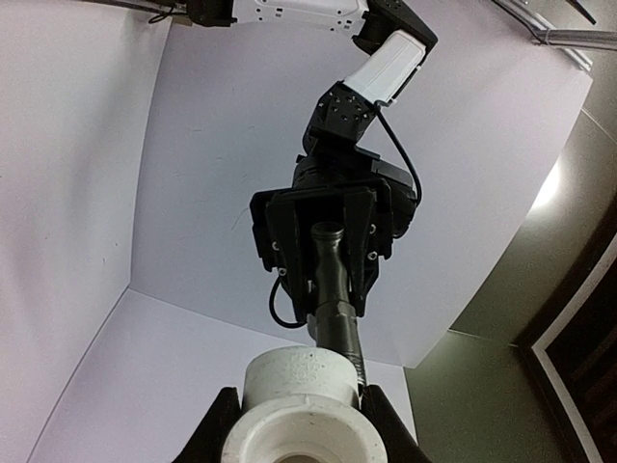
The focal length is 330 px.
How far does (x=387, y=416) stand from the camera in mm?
73

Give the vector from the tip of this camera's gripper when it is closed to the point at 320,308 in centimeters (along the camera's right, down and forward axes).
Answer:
(0.7, -1.5, 6.2)

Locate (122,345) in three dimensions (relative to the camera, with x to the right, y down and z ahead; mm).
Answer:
(-465, 296, 749)

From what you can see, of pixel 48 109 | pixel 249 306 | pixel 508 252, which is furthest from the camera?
pixel 508 252

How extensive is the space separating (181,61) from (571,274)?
6.044ft

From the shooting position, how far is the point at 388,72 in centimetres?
36.6

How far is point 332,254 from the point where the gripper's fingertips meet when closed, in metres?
0.097

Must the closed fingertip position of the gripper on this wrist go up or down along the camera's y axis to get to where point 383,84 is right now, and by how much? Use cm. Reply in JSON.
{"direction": "up", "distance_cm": 22.4}

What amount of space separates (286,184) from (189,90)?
0.978ft

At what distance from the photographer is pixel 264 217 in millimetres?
232

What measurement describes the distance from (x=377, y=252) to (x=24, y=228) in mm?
430

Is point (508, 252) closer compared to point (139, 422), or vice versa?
point (139, 422)

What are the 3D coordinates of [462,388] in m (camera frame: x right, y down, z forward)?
(0.632, 0.612, 1.105)

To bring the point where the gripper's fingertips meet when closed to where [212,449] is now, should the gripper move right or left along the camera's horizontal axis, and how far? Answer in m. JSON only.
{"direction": "left", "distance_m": 0.022}

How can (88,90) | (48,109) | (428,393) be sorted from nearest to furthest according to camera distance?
(48,109) → (88,90) → (428,393)

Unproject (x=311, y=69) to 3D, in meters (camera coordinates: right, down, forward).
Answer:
(0.021, -0.323, 0.610)

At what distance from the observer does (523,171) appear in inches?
27.31

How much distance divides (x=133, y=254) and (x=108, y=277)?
0.475 feet

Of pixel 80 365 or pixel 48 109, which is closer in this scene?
pixel 48 109

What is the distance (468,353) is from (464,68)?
1224 millimetres

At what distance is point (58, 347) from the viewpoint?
1.607 feet

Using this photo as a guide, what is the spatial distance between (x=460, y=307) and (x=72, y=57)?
1067 millimetres

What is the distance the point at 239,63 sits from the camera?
60.3 cm

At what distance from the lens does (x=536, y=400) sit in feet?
3.870

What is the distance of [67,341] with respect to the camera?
0.526 meters

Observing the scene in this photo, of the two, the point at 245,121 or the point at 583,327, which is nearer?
the point at 245,121

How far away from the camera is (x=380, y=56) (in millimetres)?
372
